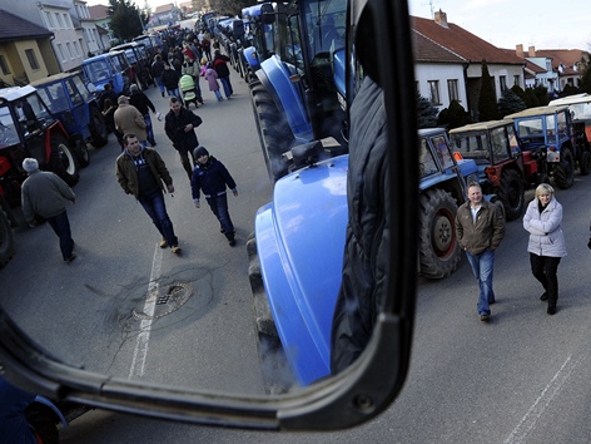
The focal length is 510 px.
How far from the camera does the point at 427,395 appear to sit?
15.2 ft

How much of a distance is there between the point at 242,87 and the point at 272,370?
19458 mm

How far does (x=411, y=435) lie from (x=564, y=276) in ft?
12.3

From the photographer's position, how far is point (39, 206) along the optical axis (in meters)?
4.22

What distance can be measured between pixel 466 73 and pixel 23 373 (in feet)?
90.0

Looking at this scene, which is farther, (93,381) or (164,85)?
(164,85)

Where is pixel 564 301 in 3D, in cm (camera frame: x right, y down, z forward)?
(318, 94, 601)

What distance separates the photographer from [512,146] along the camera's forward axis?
10632 millimetres

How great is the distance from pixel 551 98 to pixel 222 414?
3976 cm

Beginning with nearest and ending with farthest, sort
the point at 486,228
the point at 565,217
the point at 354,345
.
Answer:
the point at 354,345 → the point at 486,228 → the point at 565,217

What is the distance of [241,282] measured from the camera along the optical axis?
663 cm

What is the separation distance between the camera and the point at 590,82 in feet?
147

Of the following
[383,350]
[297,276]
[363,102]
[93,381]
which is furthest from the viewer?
[297,276]

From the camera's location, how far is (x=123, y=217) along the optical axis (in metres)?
8.19

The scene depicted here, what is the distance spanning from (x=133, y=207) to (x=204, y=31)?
32.5 metres

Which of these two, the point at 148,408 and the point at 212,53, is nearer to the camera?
the point at 148,408

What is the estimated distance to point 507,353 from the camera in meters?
5.13

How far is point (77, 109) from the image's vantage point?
13144mm

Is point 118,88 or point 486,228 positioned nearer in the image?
point 486,228

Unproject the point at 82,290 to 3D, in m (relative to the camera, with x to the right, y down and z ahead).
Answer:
(-1.83, 0.59, 4.35)

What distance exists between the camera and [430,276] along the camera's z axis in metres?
6.82

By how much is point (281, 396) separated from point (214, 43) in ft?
109

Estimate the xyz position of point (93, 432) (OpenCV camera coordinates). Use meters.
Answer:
(-1.87, 1.94, 4.69)
